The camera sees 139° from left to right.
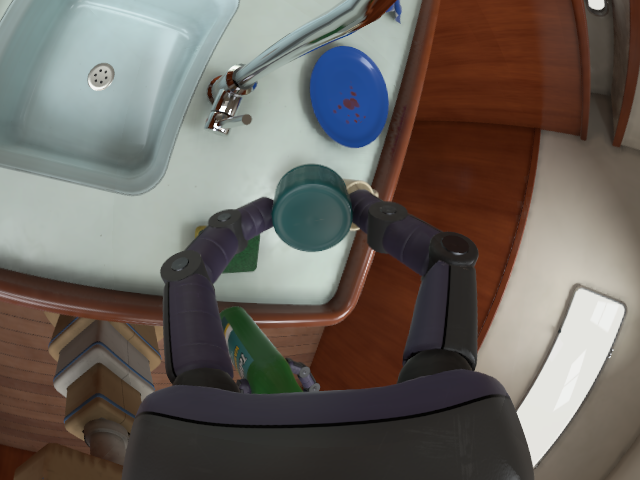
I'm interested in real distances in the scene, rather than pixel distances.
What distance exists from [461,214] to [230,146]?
1332 millimetres

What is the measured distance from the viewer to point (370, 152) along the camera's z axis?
0.52 m

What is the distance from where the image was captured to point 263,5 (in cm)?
29.8

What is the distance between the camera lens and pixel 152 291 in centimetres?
33.5

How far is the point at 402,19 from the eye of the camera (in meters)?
0.47

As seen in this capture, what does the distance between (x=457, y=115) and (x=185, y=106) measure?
1.54 metres

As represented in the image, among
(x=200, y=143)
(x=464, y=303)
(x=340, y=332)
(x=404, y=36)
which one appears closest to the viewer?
(x=464, y=303)

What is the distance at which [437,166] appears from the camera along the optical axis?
1473 mm

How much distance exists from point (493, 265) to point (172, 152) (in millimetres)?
1388

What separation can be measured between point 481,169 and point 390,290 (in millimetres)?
914

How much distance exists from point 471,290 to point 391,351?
162.7 cm

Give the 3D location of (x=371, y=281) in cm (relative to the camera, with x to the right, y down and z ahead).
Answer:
(34.2, 27.6, 172.0)

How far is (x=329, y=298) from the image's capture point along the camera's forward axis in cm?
56.8

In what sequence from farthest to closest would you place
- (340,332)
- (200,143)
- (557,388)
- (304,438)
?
(340,332) > (557,388) > (200,143) > (304,438)

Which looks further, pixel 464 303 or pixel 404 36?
pixel 404 36

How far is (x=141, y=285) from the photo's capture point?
32.2 centimetres

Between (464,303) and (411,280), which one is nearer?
(464,303)

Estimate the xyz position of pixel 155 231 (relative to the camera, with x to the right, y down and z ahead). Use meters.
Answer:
(-0.229, -0.012, 0.319)

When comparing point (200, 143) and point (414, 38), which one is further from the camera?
point (414, 38)

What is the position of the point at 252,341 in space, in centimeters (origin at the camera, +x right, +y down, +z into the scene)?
(-8.0, 12.0, 28.9)

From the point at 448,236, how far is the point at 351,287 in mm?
464

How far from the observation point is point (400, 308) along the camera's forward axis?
151.7 centimetres

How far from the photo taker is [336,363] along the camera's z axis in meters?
1.81
